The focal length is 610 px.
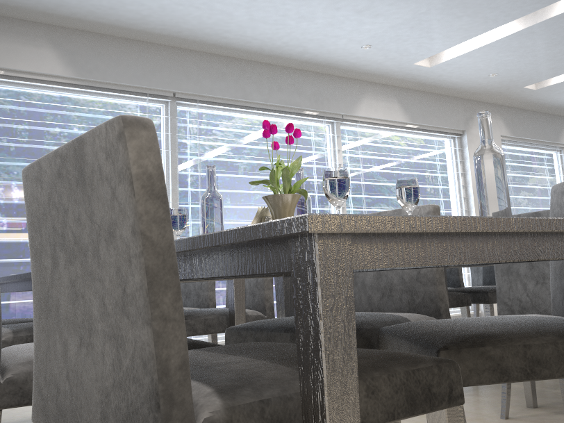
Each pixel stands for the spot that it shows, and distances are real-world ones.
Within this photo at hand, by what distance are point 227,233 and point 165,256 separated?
0.38 feet

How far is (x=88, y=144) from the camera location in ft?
2.42

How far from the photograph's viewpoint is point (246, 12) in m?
4.41

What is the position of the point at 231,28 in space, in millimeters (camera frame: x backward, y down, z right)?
(-4675, -1422, -391)

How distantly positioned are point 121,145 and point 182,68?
4.53 meters

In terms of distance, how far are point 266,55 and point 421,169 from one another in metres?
2.35

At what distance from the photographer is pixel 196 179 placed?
5155mm

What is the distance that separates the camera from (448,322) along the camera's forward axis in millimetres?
1291

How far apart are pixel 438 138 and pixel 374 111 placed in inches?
44.8

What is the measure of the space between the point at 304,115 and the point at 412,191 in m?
4.52

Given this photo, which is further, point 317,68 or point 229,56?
point 317,68

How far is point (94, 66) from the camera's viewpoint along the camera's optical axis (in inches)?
181

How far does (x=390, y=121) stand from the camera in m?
6.33

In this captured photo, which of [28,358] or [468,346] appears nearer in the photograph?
[468,346]

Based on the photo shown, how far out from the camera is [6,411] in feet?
10.3

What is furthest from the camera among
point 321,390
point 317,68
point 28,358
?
point 317,68

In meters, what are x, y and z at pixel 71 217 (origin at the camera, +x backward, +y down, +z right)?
(-0.80, 0.01, -0.27)

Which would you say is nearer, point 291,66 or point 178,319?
point 178,319

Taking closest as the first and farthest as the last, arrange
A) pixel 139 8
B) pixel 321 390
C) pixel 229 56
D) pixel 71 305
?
pixel 321 390, pixel 71 305, pixel 139 8, pixel 229 56

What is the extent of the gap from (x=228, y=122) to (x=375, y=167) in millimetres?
1730

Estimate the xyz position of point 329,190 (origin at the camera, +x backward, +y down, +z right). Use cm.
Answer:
(-117, -4, 9)

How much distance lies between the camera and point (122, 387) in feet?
2.30

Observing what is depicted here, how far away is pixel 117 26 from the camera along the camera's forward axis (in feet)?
14.9
